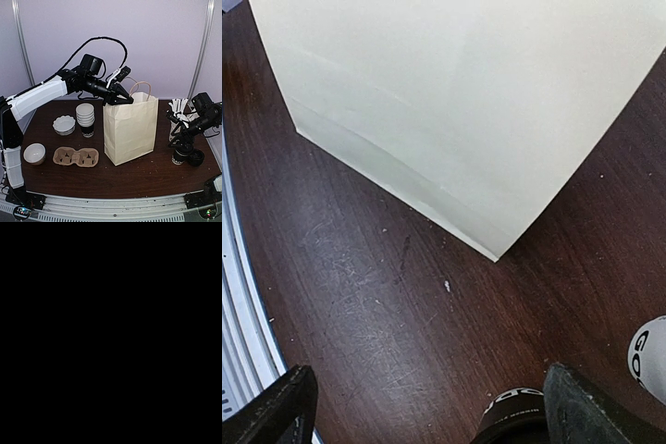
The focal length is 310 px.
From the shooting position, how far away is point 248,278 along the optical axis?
0.958 ft

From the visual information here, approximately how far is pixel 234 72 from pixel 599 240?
1.846 feet

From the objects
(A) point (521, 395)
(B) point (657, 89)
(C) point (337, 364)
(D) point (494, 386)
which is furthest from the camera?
(B) point (657, 89)

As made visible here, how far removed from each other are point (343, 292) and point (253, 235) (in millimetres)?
131

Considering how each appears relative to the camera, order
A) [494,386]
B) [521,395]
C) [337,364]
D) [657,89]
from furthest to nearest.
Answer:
[657,89] → [337,364] → [494,386] → [521,395]

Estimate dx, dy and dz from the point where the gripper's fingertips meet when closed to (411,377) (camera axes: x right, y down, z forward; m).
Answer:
(-0.022, 0.080, 0.154)

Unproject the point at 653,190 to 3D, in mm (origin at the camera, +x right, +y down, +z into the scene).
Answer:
(202, -29, 256)

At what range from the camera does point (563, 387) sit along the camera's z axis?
86 millimetres

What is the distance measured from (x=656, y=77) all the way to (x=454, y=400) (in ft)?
1.323

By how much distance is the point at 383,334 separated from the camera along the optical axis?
10.22 inches

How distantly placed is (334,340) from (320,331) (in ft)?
0.054

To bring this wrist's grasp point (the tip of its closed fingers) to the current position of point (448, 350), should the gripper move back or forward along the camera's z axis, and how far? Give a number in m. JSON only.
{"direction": "forward", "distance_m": 0.156}

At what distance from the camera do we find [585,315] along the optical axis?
0.786 ft

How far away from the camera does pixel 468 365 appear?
243 millimetres

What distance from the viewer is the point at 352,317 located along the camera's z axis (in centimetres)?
26.7

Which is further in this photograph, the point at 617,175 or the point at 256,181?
the point at 256,181

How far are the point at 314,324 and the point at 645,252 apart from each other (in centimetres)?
31.4

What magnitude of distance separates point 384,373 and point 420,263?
4.07 inches

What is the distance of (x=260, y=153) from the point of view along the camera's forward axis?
1.090 ft

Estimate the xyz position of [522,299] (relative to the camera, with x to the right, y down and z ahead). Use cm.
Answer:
(6.6, 6.5, 25.1)

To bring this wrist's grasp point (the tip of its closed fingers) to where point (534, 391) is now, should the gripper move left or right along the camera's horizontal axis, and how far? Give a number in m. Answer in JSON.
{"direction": "right", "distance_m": 0.074}

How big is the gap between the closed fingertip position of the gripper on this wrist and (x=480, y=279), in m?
0.172

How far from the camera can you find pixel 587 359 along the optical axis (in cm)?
22.9

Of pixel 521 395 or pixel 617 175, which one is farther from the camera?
pixel 617 175

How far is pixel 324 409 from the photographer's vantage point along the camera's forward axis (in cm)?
24.7

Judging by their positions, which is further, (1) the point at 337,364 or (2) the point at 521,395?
(1) the point at 337,364

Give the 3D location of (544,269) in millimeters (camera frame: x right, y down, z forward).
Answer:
(85, 40, 255)
